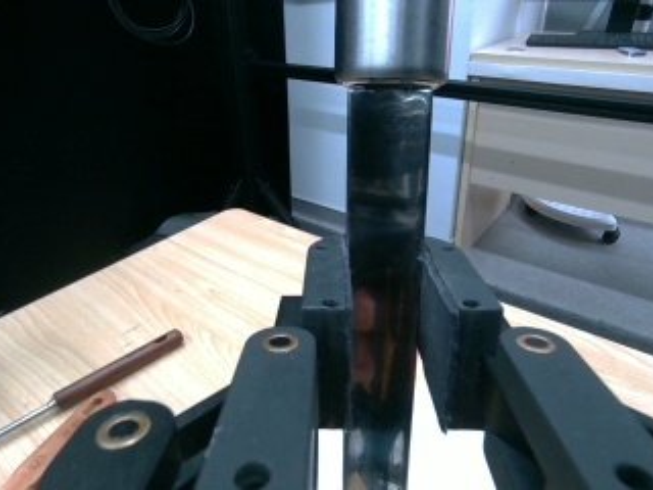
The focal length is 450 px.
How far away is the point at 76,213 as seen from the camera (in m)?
1.44

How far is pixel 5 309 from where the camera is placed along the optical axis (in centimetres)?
136.0

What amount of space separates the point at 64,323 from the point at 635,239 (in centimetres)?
193.2

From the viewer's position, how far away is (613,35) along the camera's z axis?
4.385ft

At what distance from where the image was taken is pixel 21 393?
433 millimetres

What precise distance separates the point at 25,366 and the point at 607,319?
4.819 feet

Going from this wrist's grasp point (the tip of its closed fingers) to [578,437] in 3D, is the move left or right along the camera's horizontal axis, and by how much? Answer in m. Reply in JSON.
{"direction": "right", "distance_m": 0.016}

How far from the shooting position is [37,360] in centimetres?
47.0

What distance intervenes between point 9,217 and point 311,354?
4.973 ft

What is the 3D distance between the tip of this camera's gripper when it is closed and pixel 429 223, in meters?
1.58

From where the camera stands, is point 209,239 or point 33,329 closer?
point 33,329

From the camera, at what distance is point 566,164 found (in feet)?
4.20

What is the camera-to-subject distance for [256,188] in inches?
66.60

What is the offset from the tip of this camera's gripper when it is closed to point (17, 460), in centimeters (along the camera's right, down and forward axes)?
(-26.5, 17.0, 25.7)

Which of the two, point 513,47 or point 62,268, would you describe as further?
point 62,268

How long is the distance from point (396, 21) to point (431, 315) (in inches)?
2.15

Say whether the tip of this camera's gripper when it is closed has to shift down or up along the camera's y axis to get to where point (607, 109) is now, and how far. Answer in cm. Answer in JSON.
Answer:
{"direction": "up", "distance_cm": 28.4}

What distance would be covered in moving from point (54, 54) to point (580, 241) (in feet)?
6.20

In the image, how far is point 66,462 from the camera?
0.169 feet

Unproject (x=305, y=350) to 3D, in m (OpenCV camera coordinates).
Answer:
(-0.003, 0.016, 0.068)

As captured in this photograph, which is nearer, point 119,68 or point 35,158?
point 35,158

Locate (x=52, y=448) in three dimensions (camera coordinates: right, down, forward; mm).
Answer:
(-225, 167, 370)

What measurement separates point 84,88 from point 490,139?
1246mm

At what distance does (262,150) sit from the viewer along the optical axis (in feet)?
5.42

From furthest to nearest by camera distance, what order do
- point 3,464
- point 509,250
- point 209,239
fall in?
point 509,250
point 209,239
point 3,464

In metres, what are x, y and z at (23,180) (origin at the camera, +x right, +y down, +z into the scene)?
(-0.862, -0.184, 1.286)

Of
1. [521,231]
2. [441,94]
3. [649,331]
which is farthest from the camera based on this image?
[521,231]
